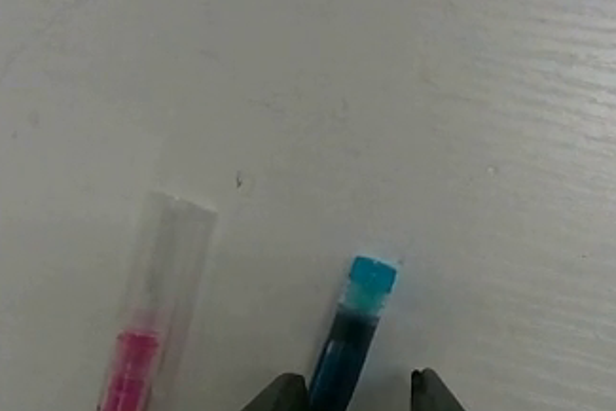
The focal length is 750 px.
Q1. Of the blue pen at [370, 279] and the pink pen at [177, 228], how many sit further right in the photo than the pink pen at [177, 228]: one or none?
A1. one

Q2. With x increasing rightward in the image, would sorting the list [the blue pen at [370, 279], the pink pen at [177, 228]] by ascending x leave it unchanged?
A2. no

